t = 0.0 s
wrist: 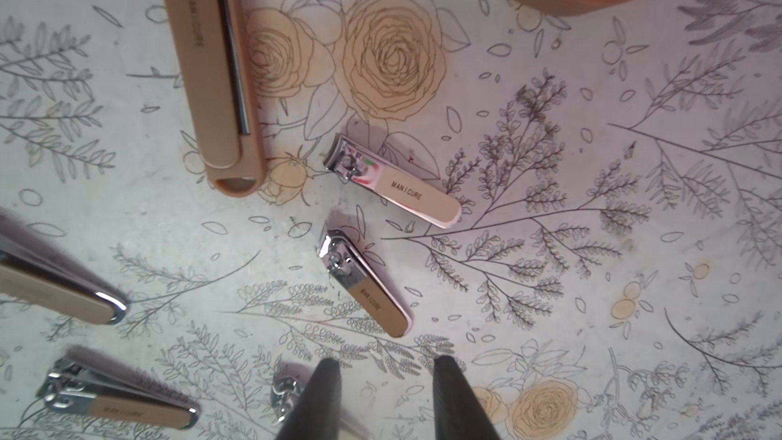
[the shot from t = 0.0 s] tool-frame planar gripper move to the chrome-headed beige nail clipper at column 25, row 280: 12.4 centimetres left / 1.5 centimetres up
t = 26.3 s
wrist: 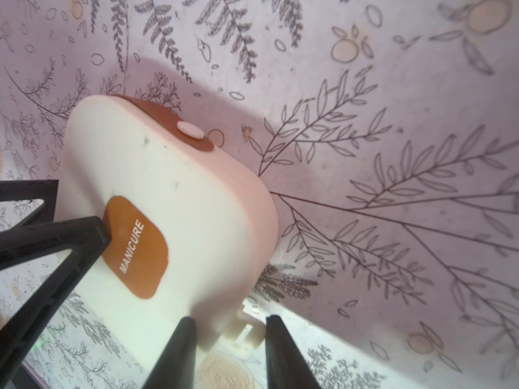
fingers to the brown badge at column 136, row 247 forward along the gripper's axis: 2.0 centimetres
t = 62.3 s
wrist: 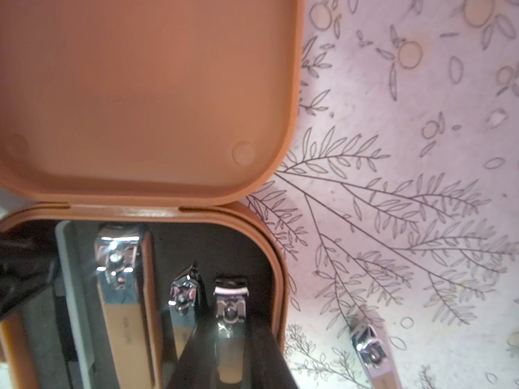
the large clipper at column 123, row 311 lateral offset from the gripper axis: 4.0 centimetres left
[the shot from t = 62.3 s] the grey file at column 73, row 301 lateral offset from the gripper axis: 6.3 centimetres left
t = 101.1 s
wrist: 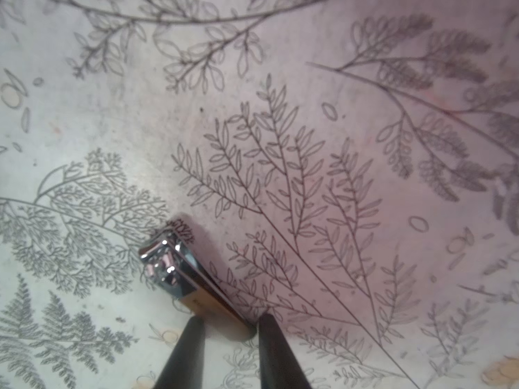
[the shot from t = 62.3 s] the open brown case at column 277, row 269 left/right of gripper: right
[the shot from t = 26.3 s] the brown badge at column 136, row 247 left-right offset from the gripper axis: 4.2 centimetres left
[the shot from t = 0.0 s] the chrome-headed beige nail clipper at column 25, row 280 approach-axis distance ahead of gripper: 2.3 centimetres
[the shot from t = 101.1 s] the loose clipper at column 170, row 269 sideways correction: 2.2 centimetres left
